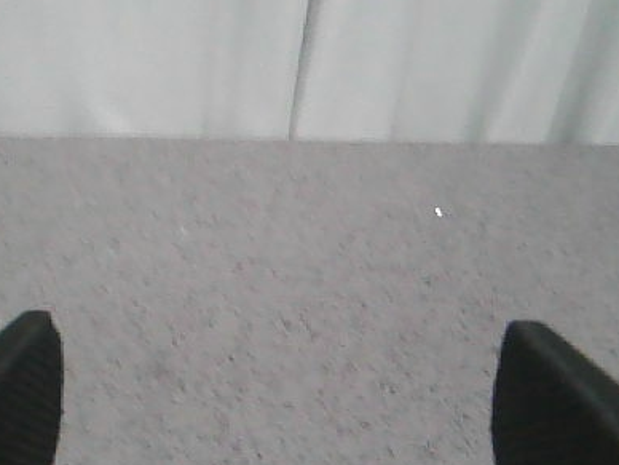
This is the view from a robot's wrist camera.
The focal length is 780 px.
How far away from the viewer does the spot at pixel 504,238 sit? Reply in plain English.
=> 573 millimetres, roughly.
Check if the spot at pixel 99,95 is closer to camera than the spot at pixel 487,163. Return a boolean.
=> True
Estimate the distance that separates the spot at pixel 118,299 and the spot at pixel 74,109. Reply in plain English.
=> They're about 192 millimetres apart.
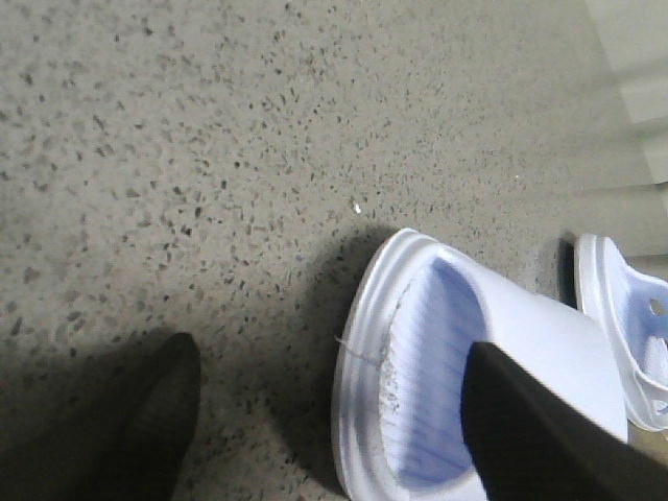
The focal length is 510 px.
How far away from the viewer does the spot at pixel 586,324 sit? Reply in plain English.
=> 225 millimetres, roughly.
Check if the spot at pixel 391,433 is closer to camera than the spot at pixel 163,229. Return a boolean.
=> False
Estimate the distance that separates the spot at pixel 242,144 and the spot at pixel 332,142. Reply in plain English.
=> They're about 42 millimetres apart.
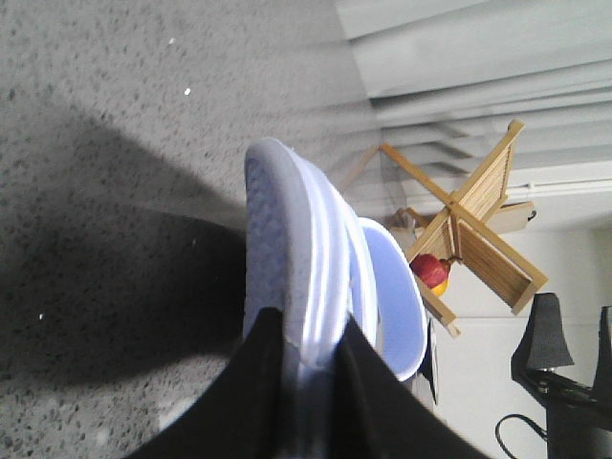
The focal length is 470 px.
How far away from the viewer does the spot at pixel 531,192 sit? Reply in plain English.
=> 1385 millimetres, roughly.
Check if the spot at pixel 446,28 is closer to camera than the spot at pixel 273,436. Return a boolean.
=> False
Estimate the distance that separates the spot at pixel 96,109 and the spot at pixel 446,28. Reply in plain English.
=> They're about 669 millimetres apart.
